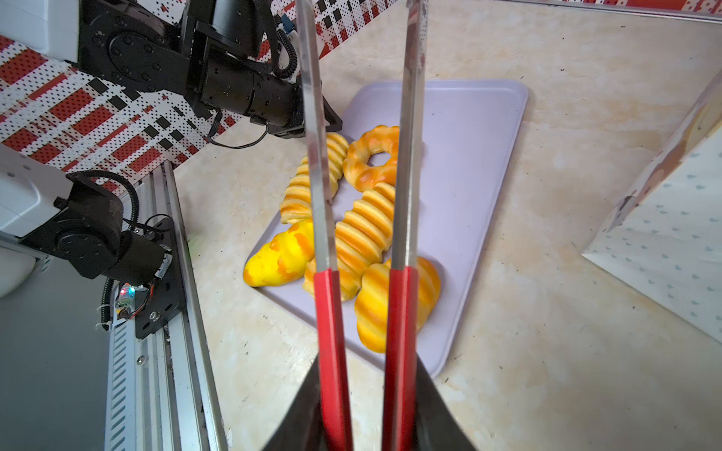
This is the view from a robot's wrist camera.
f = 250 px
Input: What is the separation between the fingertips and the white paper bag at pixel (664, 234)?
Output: 204 mm
